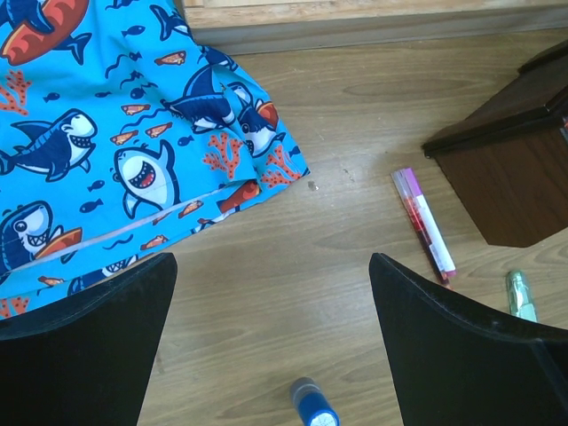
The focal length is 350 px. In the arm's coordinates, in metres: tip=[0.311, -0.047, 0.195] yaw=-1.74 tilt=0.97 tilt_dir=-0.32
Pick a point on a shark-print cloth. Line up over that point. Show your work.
Shark-print cloth: at (140, 138)
Where the gripper would land: (238, 252)
Error right in the picture: about -0.087 m
Error up in the picture: about 0.102 m
Picture right, in the arm's axes = (cos(yaw), sin(yaw)) = (cos(-1.74), sin(-1.74)) = (-0.168, -0.986)
Picture up, in the arm's axes = (-sin(yaw), cos(yaw)) = (0.986, -0.168)
Move = error right * picture right + error up * picture up = -0.087 * (-0.168, -0.986) + 0.102 * (0.986, -0.168) = (0.115, 0.069) m
Goal = tip + move = (0.311, -0.047) + (0.115, 0.069) = (0.426, 0.022) m
Length of the move = sqrt(0.115^2 + 0.069^2) = 0.134 m
Already lined up (within 0.02 m)? 0.134 >= 0.02, so no
